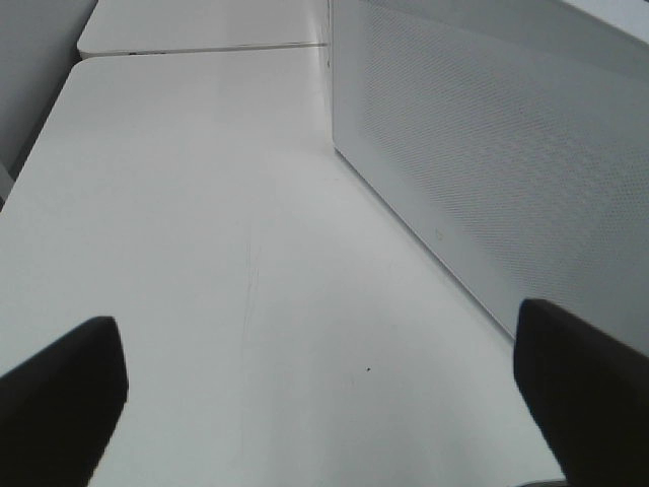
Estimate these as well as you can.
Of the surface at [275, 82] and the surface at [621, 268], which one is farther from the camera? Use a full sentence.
Of the surface at [621, 268] and the surface at [275, 82], the one with the larger depth is the surface at [275, 82].
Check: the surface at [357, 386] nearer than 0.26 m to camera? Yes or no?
No
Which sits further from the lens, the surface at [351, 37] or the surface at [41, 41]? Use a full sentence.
Of the surface at [41, 41] and the surface at [351, 37], the one farther from the camera is the surface at [41, 41].
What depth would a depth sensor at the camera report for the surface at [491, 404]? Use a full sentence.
Relative to the camera, the surface at [491, 404] sits at a depth of 0.369 m.
